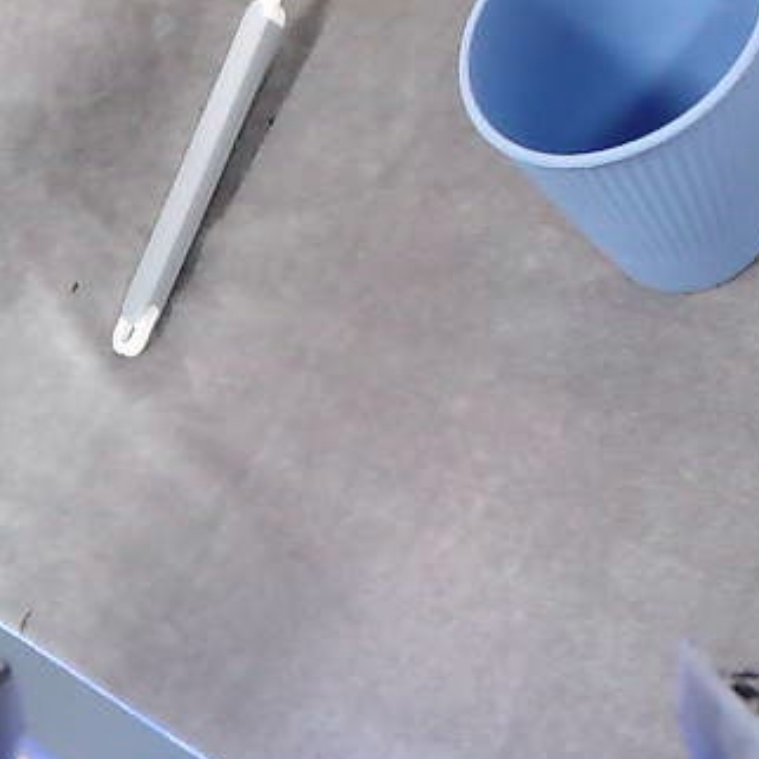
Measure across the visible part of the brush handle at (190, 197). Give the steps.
Physical span ~ 16.2 cm
Endpoints: (125, 352), (272, 5)
Apparent span = sqrt((272 - 125)**2 + (352 - 5)**2) = 377 px
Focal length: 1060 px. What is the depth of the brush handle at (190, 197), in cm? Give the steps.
Depth = focal length * physical span / apparent span = 1060 * 16.2 / 377 = 45.5 cm
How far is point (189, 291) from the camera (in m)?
0.467
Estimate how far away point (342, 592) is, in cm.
39.1
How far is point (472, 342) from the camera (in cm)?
39.3
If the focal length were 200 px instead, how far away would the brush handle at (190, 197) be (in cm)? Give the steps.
Depth = focal length * physical span / apparent span = 200 * 16.2 / 377 = 8.6 cm
